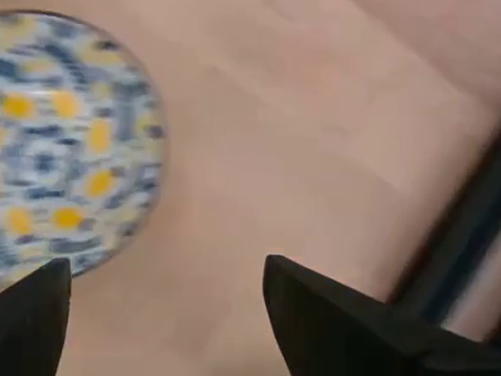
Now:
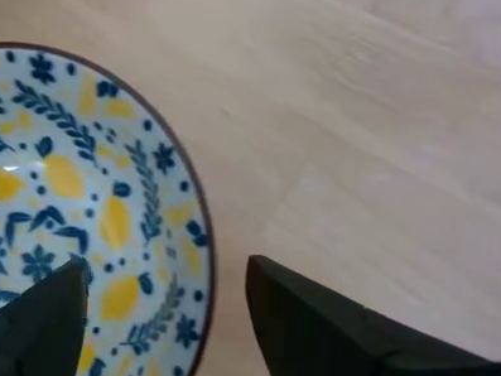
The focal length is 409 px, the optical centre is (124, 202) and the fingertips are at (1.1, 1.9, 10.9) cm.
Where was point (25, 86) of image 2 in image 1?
[49, 40]
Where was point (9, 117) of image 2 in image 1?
[34, 60]
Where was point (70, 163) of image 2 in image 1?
[73, 94]
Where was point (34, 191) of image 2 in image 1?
[46, 112]
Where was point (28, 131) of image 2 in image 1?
[46, 71]
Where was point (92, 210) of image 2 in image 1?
[85, 126]
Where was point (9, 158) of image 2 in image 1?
[31, 88]
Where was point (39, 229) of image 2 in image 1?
[48, 136]
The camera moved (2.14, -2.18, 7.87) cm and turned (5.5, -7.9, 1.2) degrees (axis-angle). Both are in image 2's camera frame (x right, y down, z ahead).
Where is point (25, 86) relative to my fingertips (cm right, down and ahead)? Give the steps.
In image 1: (49, 40)
Lens distortion: small
Without the rotation = (49, 40) rotated by (-5.5, 7.9, -1.2) degrees = (105, 87)
Parallax in x = 105 - 25 = 80 px
Pixels from centre = 105 - 124 = -19 px
Depth = (focal length * move right - pixels from centre * move ahead) / parallax = (409 * 2.14 - (-19) * 7.87) / 80 = (875.26 - (-149.53)) / 80 = 1024.79 / 80 = 12.8 cm
Right of the camera = (x - centre x) * depth / focal length = (25 - 124) * 12.8 / 409 = -3.1 cm
Down from the camera = (y - centre y) * depth / focal length = (86 - 202) * 12.8 / 409 = -3.6 cm
Offset = (right, down, depth) - fingertips = (-3.1, -3.6, 12.8) - (1.1, 1.9, 10.9) = (-4.2, -5.5, 1.9) cm
Would the fingertips close on that exact spot? no
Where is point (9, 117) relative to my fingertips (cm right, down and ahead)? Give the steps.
In image 1: (34, 60)
Lens distortion: small
Without the rotation = (34, 60) rotated by (-5.5, 7.9, -1.2) degrees = (91, 106)
Parallax in x = 91 - 9 = 82 px
Pixels from centre = 91 - 124 = -33 px
Depth = (focal length * move right - pixels from centre * move ahead) / parallax = (409 * 2.14 - (-33) * 7.87) / 82 = (875.26 - (-259.71)) / 82 = 1134.97 / 82 = 13.8 cm
Right of the camera = (x - centre x) * depth / focal length = (9 - 124) * 13.8 / 409 = -3.9 cm
Down from the camera = (y - centre y) * depth / focal length = (117 - 202) * 13.8 / 409 = -2.9 cm
Offset = (right, down, depth) - fingertips = (-3.9, -2.9, 13.8) - (1.1, 1.9, 10.9) = (-5.0, -4.8, 2.9) cm
Would the fingertips close on that exact spot? no
